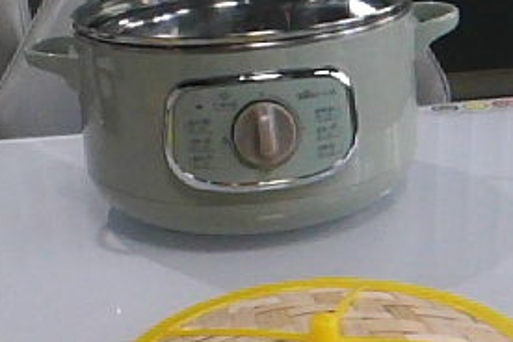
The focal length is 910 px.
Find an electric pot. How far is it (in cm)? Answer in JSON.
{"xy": [242, 82], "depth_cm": 55.6}
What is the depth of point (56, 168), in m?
0.804
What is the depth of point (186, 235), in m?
0.651
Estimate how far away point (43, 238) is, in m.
0.666
